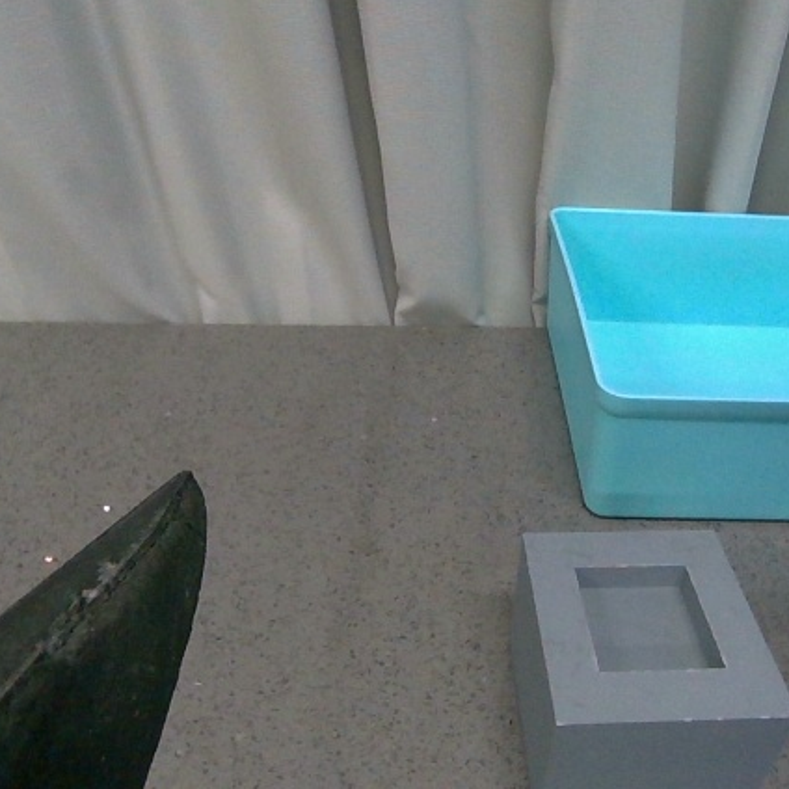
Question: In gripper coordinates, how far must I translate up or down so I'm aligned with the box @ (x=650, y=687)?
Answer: It's 179 millimetres down in the gripper's frame.

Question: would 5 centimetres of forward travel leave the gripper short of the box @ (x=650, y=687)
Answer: Yes.

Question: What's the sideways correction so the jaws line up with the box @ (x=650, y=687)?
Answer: 70 millimetres to the right, roughly.

